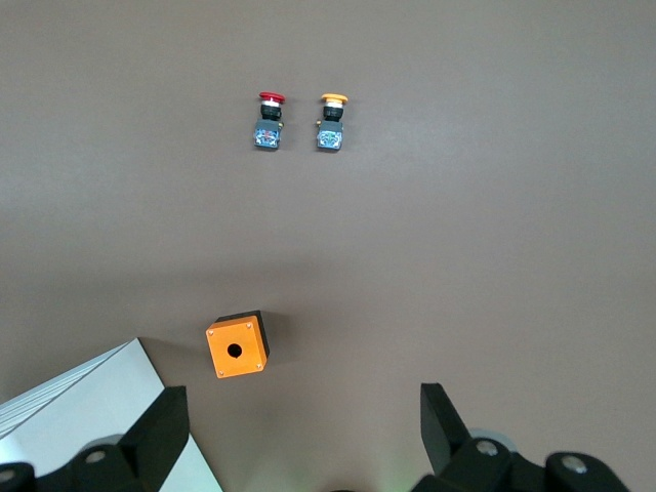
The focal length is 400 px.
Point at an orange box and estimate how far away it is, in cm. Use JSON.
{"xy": [236, 337], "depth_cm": 58.0}
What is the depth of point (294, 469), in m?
0.678
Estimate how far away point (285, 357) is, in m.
0.650
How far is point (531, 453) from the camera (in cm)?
66.6
